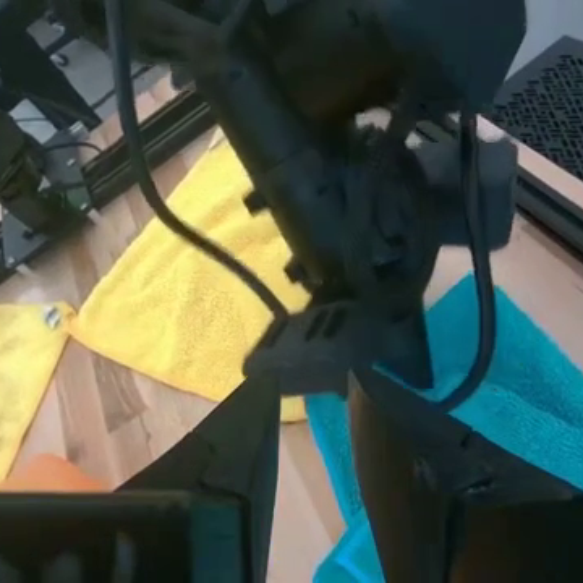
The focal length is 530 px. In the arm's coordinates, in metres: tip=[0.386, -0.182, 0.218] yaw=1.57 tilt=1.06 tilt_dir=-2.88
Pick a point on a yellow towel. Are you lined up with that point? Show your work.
Yellow towel: pixel (172, 318)
Going straight down, the gripper lands at: (462, 567)
Gap right in the picture ≈ -0.201 m
Gap up in the picture ≈ 0.211 m
Picture right, in the arm's axes = (cos(yaw), sin(yaw)) = (cos(1.57), sin(1.57)) = (0.001, 1.000)
Picture up, in the arm's axes = (-sin(yaw), cos(yaw)) = (-1.000, 0.001)
Move = gap right × picture right + gap up × picture up = -0.201 × (0.001, 1.000) + 0.211 × (-1.000, 0.001) = (-0.211, -0.201) m
New position = tip + move = (0.386, -0.182) + (-0.211, -0.201) = (0.175, -0.383) m
Length of the move = √((-0.211)² + (-0.201)²) = 0.291 m
Lined up (within 0.02 m)? 0.291 ≥ 0.02, so no
